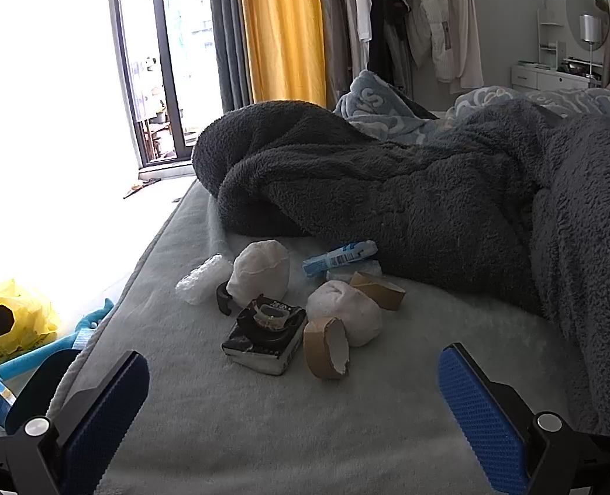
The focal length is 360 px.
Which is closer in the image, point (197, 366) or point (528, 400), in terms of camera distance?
point (528, 400)

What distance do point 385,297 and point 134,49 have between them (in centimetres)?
254.7

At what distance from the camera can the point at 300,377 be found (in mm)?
274

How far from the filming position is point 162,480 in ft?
0.62

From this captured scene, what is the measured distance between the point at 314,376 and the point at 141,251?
1383 mm

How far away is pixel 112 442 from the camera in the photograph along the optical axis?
0.247 feet

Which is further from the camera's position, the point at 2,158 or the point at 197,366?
the point at 2,158

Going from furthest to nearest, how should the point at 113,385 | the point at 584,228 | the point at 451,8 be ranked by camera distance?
the point at 451,8 > the point at 584,228 > the point at 113,385

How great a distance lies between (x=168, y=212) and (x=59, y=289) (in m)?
0.73

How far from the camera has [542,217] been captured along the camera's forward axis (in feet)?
0.99

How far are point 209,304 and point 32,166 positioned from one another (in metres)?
1.41

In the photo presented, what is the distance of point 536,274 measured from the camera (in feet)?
0.94

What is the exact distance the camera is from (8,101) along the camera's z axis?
984 millimetres

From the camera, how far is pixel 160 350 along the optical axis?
0.988 feet

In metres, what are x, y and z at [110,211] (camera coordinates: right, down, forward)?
(-1.150, -0.211, 1.900)

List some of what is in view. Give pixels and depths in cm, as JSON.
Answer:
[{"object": "bed", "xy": [271, 466], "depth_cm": 20.3}]

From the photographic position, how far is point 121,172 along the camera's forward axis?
2071 millimetres

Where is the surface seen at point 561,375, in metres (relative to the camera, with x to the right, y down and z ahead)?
(0.224, 0.111, 0.239)
